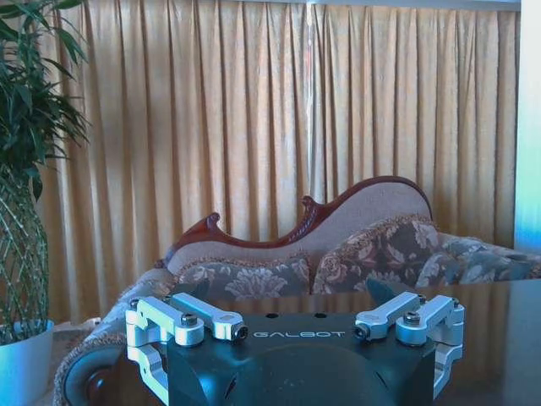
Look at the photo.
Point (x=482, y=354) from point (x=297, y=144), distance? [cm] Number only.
207.2

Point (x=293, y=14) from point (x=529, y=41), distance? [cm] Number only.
158.4

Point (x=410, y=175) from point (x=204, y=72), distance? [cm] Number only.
173.6

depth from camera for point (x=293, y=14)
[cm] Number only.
239.4

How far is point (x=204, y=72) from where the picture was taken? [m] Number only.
2.368

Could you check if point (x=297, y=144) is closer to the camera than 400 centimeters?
yes

